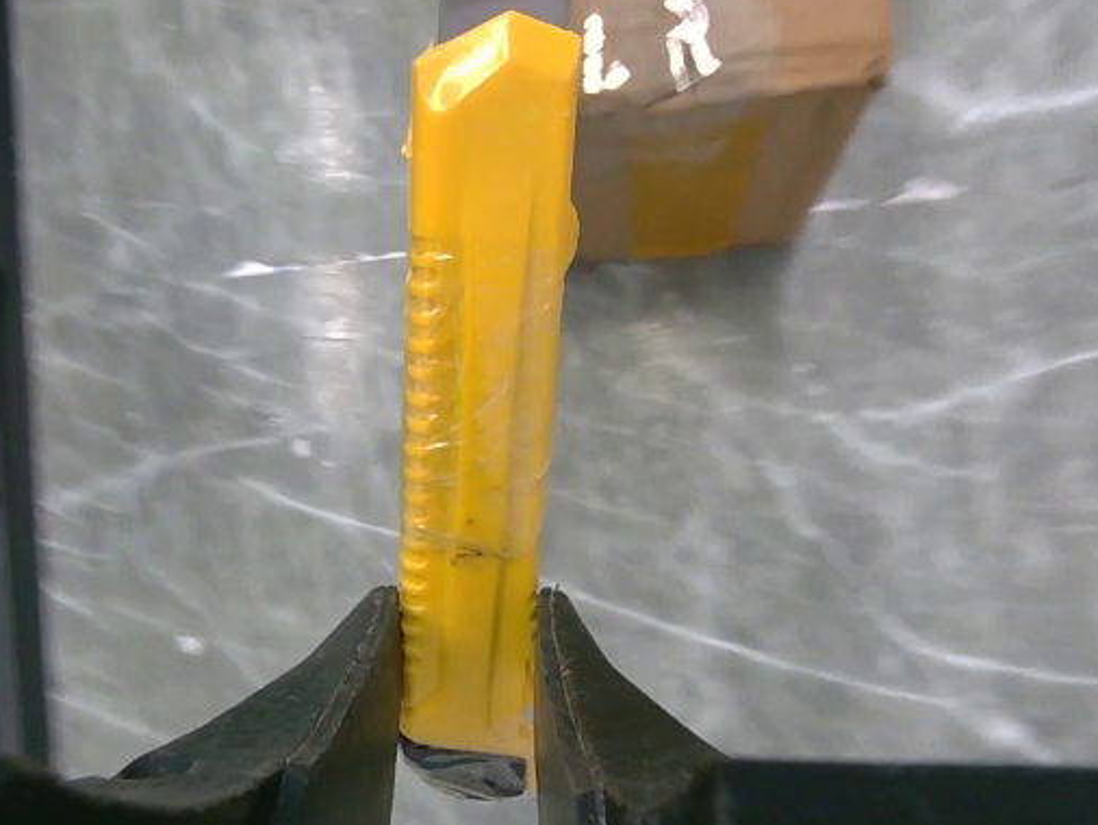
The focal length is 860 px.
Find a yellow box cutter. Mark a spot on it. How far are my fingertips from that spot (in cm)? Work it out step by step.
Where the fingertips would meet: at (467, 611), depth ≈ 14.9 cm
Yellow box cutter: at (493, 226), depth ≈ 11.8 cm
Ahead = object depth − fingertip depth = 11.8 − 14.9 = -3.1 cm
Right of the fingertips ≈ 0.5 cm
Down from the fingertips ≈ -5.7 cm
Total distance = √(ahead² + right² + down²) = √((-3.1)² + 0.5² + (-5.7)²) = 6.5 cm
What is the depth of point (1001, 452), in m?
0.360
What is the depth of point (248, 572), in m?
0.399
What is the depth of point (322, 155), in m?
0.397
